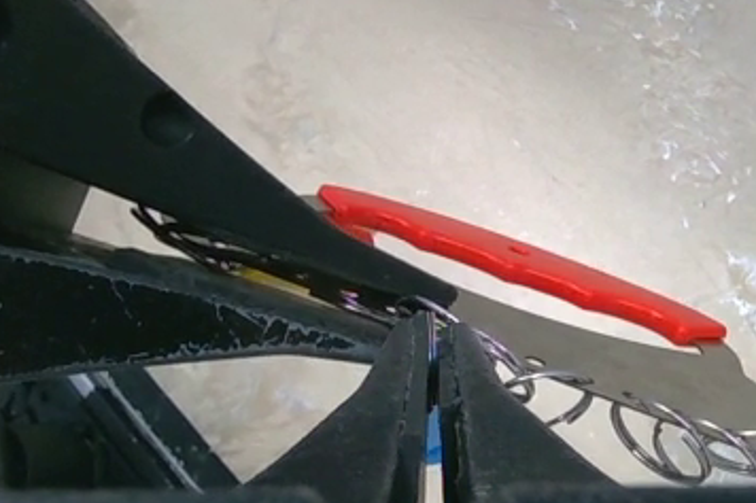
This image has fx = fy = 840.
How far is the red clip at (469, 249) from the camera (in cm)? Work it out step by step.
True size ~ 11.6 cm
Edges: (319, 198), (723, 335)
Apparent size = sqrt((723 - 319)**2 + (335 - 198)**2) = 427 px
Depth = focal length * true size / apparent size = 840 * 11.6 / 427 = 22.8 cm
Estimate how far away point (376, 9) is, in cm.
52.4
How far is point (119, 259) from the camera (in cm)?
12.5
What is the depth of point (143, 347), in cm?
12.5
